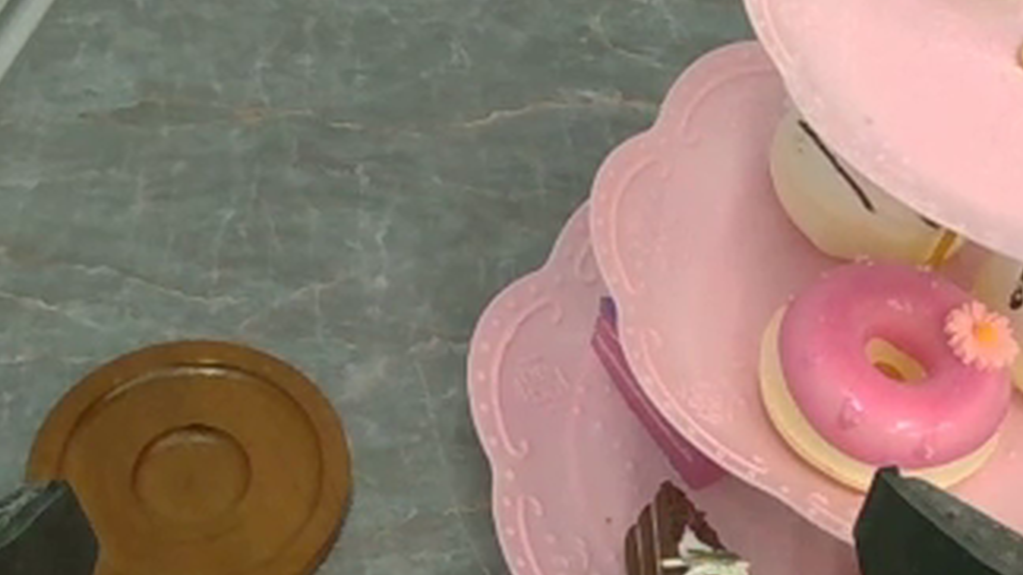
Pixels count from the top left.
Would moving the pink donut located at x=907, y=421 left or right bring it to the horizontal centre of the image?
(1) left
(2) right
1

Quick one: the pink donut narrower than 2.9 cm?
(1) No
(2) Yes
1

